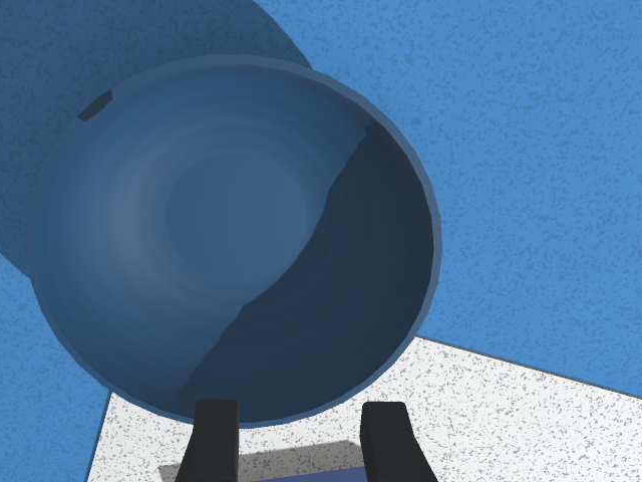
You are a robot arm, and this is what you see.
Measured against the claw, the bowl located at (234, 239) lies left.
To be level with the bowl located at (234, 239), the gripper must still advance 13 cm.
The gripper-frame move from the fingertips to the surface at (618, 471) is 17 cm to the right, 15 cm down and 13 cm forward.
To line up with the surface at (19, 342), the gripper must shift left.
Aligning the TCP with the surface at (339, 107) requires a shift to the right.
